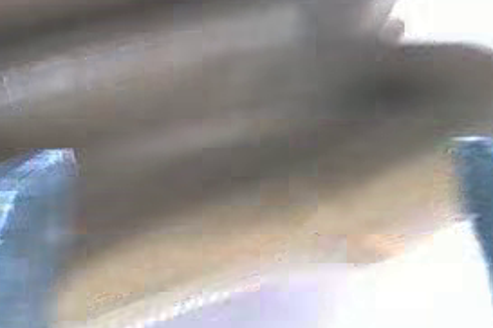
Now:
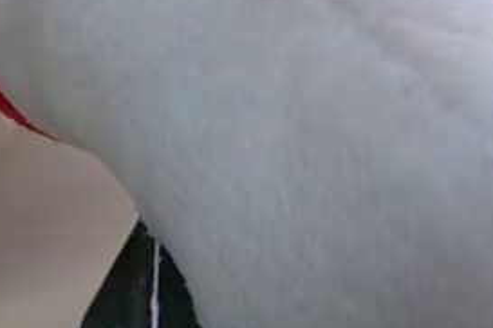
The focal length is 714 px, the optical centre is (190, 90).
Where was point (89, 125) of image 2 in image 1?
moved
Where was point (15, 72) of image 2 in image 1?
moved
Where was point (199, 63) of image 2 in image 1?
moved
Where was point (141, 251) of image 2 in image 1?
on the gripper
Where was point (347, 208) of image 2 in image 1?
out of view
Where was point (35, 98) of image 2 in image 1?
moved
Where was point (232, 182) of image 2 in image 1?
moved
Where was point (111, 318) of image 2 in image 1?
on the gripper
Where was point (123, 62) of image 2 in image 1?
moved
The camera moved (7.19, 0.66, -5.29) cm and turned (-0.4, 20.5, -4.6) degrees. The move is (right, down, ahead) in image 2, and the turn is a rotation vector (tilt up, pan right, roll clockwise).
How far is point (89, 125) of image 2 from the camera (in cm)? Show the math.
Match in image 1: it moved, so can't triangulate
Depth by eye ≈ 6.6 cm
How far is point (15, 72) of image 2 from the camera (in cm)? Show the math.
Match in image 1: it moved, so can't triangulate
Depth by eye ≈ 7.3 cm
